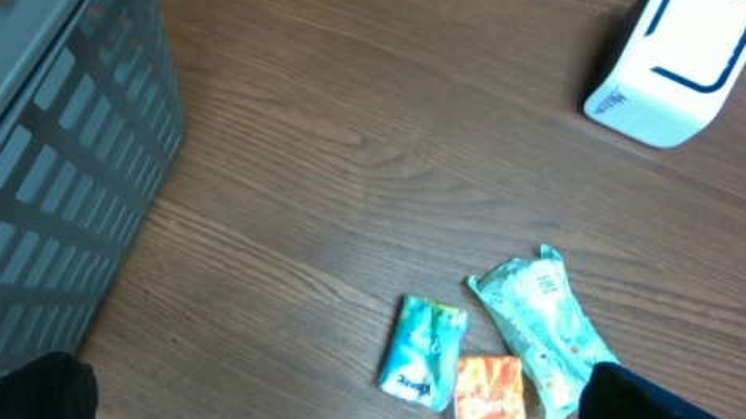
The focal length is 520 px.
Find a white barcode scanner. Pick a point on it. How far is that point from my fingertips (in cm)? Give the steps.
Where the fingertips would meet: at (328, 386), depth ≈ 9.5 cm
White barcode scanner: at (657, 99), depth ≈ 41.1 cm
Ahead = object depth - fingertip depth = 41.1 - 9.5 = 31.6 cm
Right of the fingertips ≈ 26.2 cm
Down from the fingertips ≈ -11.8 cm
Total distance = √(ahead² + right² + down²) = √(31.6² + 26.2² + (-11.8)²) = 42.7 cm
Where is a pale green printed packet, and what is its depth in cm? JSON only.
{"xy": [524, 291], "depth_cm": 40.5}
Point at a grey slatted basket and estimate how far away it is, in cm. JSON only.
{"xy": [5, 113], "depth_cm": 16.2}
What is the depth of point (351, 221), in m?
0.436
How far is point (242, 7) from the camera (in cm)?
48.0
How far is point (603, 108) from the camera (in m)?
0.449
